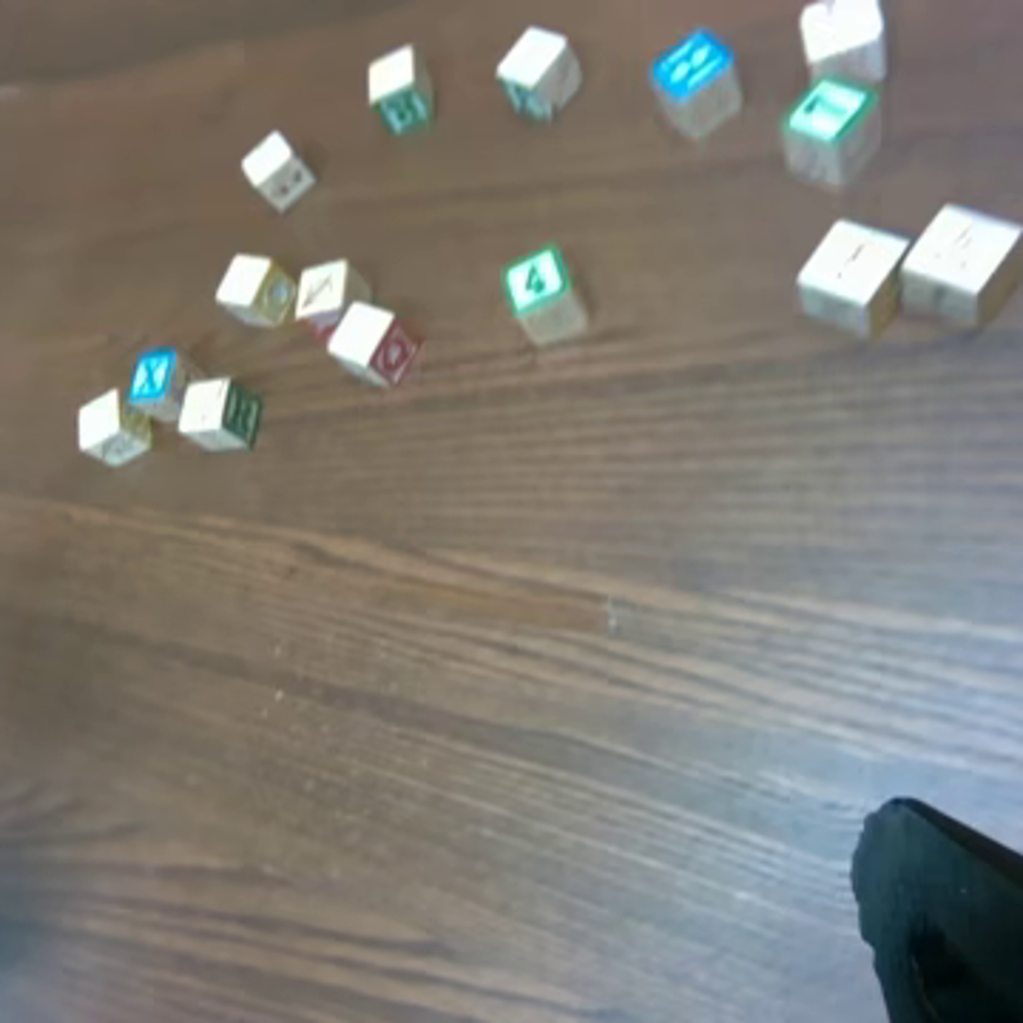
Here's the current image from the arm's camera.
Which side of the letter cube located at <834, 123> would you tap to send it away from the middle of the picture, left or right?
left
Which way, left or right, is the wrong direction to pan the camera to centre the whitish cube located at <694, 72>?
left
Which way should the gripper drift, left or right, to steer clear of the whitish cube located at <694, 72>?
left
